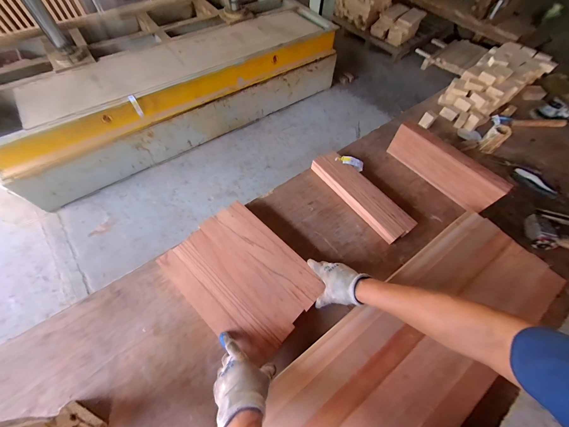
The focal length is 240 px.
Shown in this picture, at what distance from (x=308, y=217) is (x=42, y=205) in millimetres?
1736

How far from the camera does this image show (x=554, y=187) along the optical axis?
2.579ft

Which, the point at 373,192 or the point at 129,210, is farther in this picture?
the point at 129,210

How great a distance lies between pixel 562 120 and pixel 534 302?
2.408 feet

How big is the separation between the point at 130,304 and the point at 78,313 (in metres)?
0.125

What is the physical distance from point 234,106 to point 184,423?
1775mm

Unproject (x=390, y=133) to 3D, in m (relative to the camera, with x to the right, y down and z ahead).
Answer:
(0.405, -0.308, 0.926)

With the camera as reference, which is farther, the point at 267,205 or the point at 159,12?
the point at 159,12

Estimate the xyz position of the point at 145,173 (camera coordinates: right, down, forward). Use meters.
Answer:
(-0.984, -0.284, 1.716)

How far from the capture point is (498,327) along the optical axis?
0.347 metres

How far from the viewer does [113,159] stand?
5.098 ft

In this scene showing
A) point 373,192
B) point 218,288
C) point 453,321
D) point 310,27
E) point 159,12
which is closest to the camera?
point 453,321

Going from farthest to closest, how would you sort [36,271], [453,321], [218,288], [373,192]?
1. [36,271]
2. [373,192]
3. [218,288]
4. [453,321]

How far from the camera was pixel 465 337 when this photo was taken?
0.376 m

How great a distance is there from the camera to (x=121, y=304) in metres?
0.626

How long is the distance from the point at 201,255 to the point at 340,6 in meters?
2.632

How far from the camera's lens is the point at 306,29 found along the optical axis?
161.6 centimetres

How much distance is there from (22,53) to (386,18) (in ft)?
8.856

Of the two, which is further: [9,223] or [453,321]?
[9,223]

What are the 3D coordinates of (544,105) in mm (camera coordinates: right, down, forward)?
(950, -393, 883)

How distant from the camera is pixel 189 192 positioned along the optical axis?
165.1 cm

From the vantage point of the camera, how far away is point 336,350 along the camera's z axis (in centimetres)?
52.1

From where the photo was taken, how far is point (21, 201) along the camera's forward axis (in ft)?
4.954
